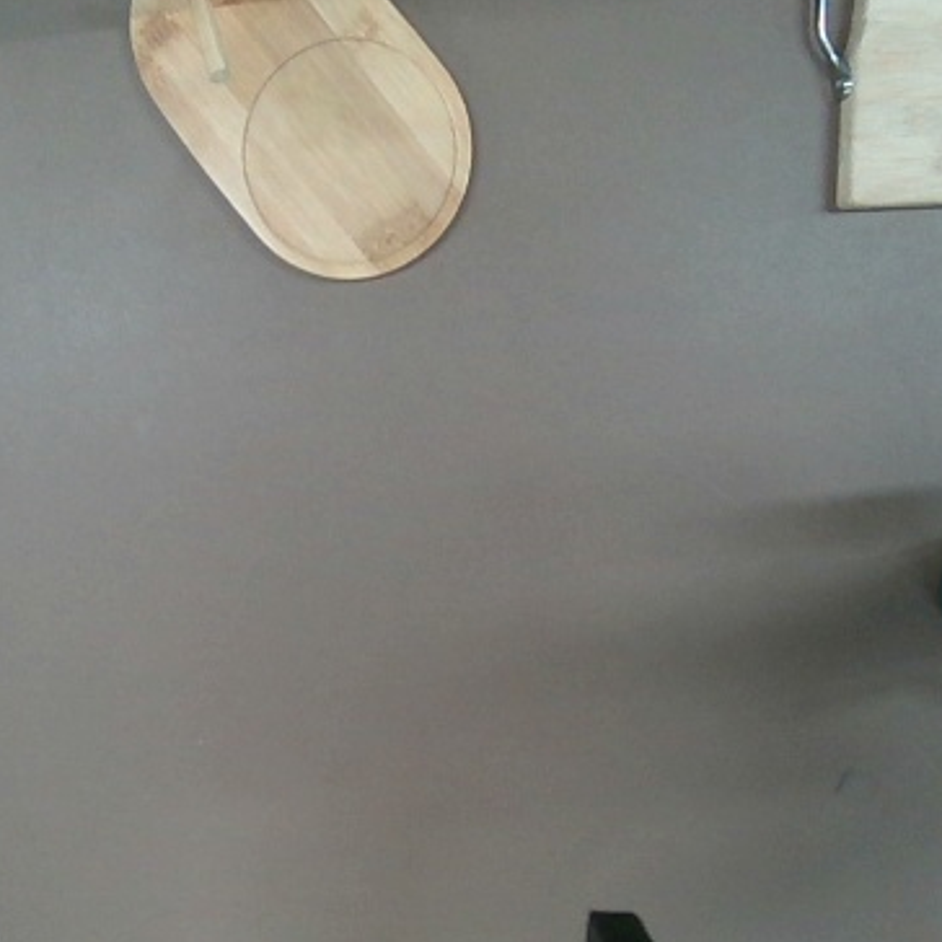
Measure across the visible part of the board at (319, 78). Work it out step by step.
Actual size ≈ 13.6 cm
Endpoints: (204, 173), (399, 14)
Apparent size = √((399 - 204)² + (173 - 14)²) = 252 px
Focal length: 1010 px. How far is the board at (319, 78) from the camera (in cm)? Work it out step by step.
Distance = focal length · actual size / apparent size = 1010 · 13.6 / 252 = 54.5 cm
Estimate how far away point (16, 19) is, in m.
0.556
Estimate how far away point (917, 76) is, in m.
0.543
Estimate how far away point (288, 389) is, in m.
0.598
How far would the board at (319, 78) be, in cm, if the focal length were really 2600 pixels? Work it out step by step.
Distance = focal length · actual size / apparent size = 2600 · 13.6 / 252 = 140.3 cm
